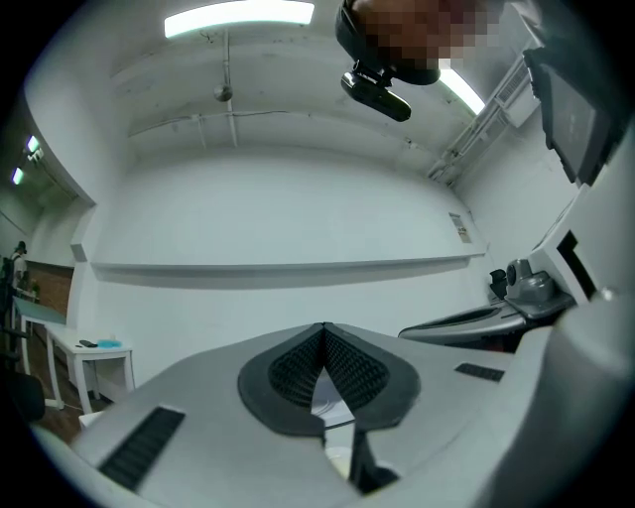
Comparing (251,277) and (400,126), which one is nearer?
(251,277)

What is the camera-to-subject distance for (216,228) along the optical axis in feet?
3.405

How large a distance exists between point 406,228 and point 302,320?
1390 millimetres

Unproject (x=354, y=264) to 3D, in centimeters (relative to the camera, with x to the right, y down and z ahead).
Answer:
(29.5, 9.9, 124.0)

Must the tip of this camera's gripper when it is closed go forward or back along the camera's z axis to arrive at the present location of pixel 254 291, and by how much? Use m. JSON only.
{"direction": "forward", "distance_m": 0.955}

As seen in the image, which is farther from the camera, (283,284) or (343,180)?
(343,180)

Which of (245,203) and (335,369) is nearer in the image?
(335,369)

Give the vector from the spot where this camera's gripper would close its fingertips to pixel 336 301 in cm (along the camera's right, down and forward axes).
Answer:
(13.1, 34.0, 106.4)

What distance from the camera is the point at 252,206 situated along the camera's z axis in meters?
1.183

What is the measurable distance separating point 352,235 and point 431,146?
2301 mm

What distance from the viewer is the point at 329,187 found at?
1466 mm

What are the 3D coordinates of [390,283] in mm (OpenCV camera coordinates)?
(675, 293, 1337)

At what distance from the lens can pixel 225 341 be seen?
87.3 centimetres

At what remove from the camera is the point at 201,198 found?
1.104 metres

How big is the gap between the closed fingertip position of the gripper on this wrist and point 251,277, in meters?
1.134

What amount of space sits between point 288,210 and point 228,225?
0.505 metres

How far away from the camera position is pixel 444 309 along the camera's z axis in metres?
1.359

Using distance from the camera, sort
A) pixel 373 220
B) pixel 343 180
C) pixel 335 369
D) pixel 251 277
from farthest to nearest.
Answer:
pixel 343 180 > pixel 373 220 > pixel 251 277 > pixel 335 369

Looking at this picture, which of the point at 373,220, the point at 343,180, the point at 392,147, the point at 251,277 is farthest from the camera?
the point at 392,147

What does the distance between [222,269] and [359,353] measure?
1.214m

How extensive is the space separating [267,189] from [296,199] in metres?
0.297

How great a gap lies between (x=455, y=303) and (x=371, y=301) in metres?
1.264

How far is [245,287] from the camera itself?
1.060m

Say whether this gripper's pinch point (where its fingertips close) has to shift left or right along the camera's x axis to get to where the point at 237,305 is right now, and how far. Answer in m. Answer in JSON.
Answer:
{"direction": "left", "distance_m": 0.617}

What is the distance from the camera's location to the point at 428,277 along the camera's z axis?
146.5 centimetres

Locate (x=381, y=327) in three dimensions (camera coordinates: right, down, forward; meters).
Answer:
(0.532, 0.650, 1.158)

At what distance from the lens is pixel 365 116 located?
1.485 meters
